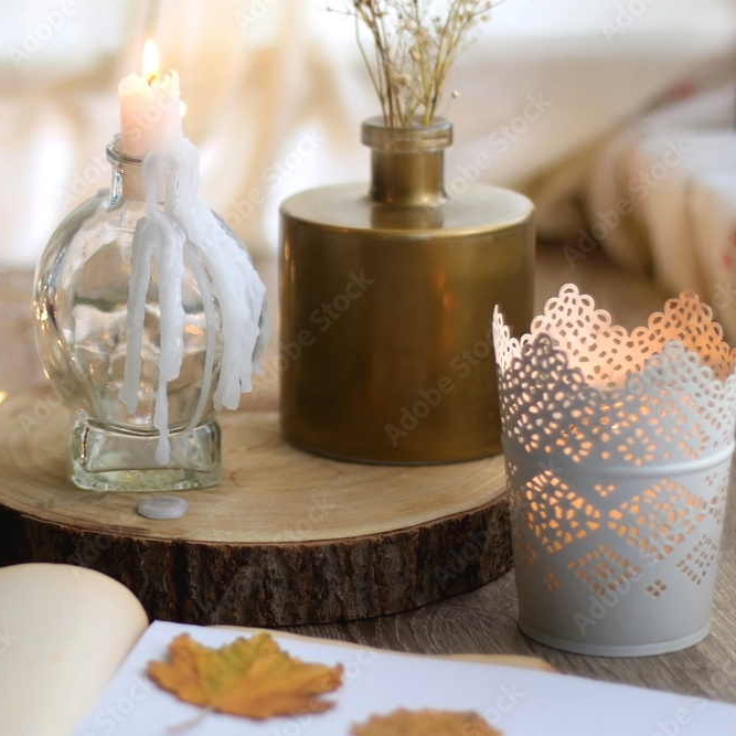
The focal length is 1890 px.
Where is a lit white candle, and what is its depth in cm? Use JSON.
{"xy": [179, 249], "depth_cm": 65.8}
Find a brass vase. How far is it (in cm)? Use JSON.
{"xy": [400, 307], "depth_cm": 69.6}
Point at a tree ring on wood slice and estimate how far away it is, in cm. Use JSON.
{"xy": [230, 524], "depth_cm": 66.3}
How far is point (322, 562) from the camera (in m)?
0.65
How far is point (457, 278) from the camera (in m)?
0.69
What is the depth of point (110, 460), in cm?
70.0
